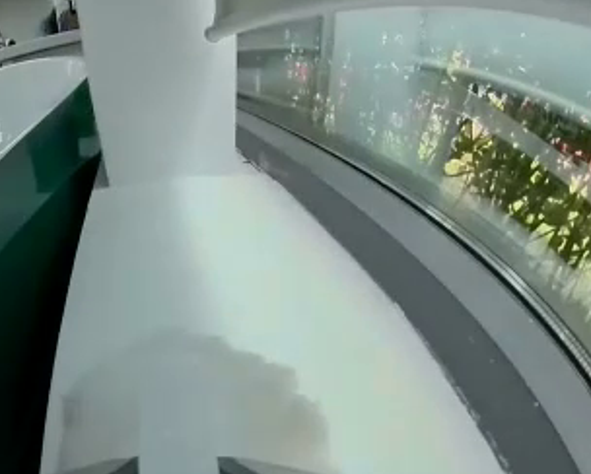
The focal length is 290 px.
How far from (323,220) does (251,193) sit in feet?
0.381

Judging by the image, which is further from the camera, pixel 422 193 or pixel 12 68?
pixel 12 68

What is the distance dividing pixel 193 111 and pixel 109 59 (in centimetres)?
14.2

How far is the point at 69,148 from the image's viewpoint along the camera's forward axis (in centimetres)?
35.6

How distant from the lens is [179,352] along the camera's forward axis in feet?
0.571

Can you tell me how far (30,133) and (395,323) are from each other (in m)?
0.406

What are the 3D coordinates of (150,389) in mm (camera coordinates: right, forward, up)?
(-83, 145, -91)

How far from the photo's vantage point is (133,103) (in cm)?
38.1

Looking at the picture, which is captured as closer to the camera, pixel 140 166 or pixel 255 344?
pixel 255 344

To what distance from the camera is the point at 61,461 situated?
90 mm

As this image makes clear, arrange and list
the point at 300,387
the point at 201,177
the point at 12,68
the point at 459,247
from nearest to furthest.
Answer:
1. the point at 300,387
2. the point at 459,247
3. the point at 201,177
4. the point at 12,68

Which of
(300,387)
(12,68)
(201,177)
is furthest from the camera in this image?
(12,68)

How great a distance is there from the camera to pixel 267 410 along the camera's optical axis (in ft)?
0.502

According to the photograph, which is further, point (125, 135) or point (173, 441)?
point (125, 135)

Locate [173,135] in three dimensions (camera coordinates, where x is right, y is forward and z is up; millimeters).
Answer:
(-175, 429, 164)

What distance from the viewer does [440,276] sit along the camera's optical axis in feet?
0.752

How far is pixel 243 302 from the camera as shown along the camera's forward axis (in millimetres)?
230

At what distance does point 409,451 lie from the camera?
5.91 inches

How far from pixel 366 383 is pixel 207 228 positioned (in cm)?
22.5

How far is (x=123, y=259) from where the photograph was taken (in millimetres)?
251

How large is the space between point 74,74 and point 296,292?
28.06 inches

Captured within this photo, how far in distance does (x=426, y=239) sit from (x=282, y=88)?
2.217 feet

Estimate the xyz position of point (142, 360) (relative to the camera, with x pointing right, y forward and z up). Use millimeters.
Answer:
(-96, 161, -79)
